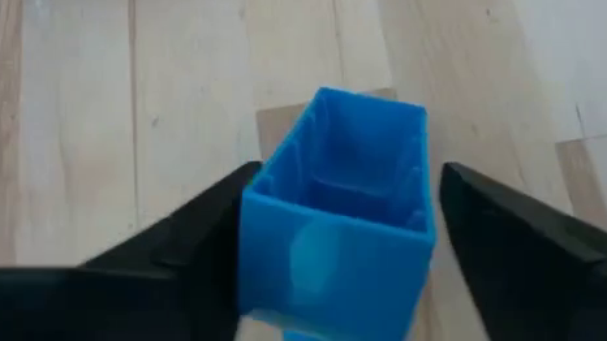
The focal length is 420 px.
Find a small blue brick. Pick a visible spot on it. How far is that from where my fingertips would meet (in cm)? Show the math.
Where the fingertips would meet: at (356, 184), depth ≈ 11.0 cm
Small blue brick: at (369, 138), depth ≈ 11.6 cm
Ahead = object depth − fingertip depth = 11.6 − 11.0 = 0.6 cm
Right of the fingertips ≈ 0.4 cm
Down from the fingertips ≈ -1.1 cm
Straight-line distance = √(ahead² + right² + down²) = √(0.6² + 0.4² + (-1.1)²) = 1.3 cm
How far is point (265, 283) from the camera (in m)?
0.071
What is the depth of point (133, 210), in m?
0.140
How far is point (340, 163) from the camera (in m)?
0.117
